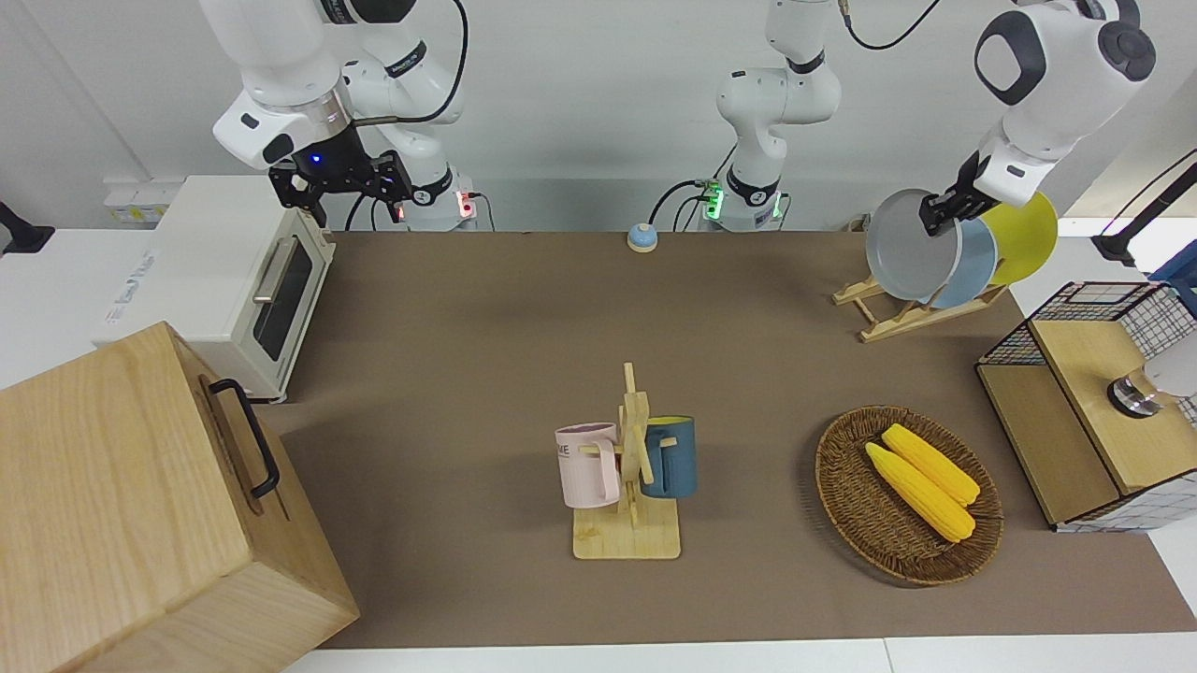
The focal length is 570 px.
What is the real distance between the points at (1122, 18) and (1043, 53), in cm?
12.1
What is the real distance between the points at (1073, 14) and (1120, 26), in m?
0.060
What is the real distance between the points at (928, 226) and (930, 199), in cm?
8.4
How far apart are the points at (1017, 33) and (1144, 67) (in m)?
0.129
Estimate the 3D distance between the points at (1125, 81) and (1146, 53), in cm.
3.6
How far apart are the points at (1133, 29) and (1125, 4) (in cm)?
10.3
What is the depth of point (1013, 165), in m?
0.724
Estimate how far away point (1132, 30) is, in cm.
61.2
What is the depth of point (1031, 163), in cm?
71.9
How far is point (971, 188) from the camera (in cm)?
80.1
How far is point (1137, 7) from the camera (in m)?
0.676
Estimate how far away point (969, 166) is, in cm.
79.6
